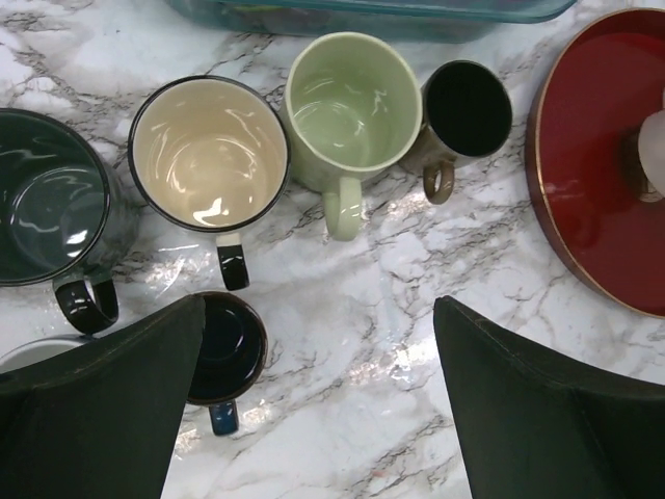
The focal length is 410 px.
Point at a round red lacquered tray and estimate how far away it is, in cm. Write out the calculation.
Position in the image: (604, 85)
Opposite edges: (595, 22), (595, 288)
Span in the image = 288 − 22 = 266 px
True span ≈ 25.0 cm
Distance from the camera = focal length × true span / span in the image = 410 × 25.0 / 266 = 38.5 cm
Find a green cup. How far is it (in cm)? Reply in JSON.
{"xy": [351, 106], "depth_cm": 33.0}
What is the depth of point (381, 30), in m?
0.33
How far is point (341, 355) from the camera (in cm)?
32.5
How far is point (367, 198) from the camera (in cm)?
33.8
